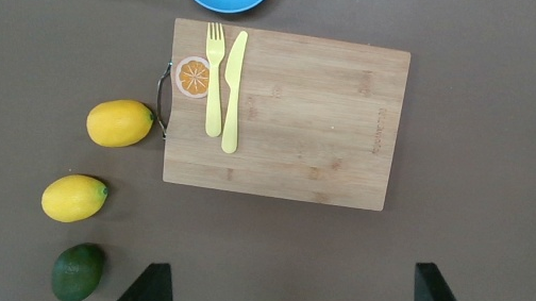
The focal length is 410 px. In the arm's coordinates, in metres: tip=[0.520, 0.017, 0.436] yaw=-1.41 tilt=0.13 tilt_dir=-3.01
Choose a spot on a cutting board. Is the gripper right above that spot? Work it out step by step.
Cutting board: pixel (320, 100)
Going straight down, the gripper lands at: (313, 95)
Error right in the image ≈ 0.009 m
Error up in the image ≈ -0.008 m
Image right, in the arm's axes = (cos(yaw), sin(yaw)) = (cos(-1.41), sin(-1.41)) = (0.160, -0.987)
Image up, in the arm's axes = (-sin(yaw), cos(yaw)) = (0.987, 0.160)
Move = error right × image right + error up × image up = 0.009 × (0.160, -0.987) + (-0.008) × (0.987, 0.160) = (-0.006, -0.010) m
Target = tip + move = (0.520, 0.017) + (-0.006, -0.010) = (0.514, 0.007) m
Distance to move = √((-0.006)² + (-0.010)²) = 0.012 m
Lined up (within 0.02 m)? 0.012 < 0.02, so yes
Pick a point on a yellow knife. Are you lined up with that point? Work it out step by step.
Yellow knife: pixel (233, 71)
Going straight down, the gripper lands at: (313, 95)
Error right in the image ≈ -0.111 m
Error up in the image ≈ 0.037 m
Image right, in the arm's axes = (cos(yaw), sin(yaw)) = (cos(-1.41), sin(-1.41)) = (0.160, -0.987)
Image up, in the arm's axes = (-sin(yaw), cos(yaw)) = (0.987, 0.160)
Move = error right × image right + error up × image up = -0.111 × (0.160, -0.987) + 0.037 × (0.987, 0.160) = (0.019, 0.115) m
Target = tip + move = (0.520, 0.017) + (0.019, 0.115) = (0.539, 0.132) m
Distance to move = √(0.019² + 0.115²) = 0.117 m
Lined up (within 0.02 m)? 0.117 ≥ 0.02, so no
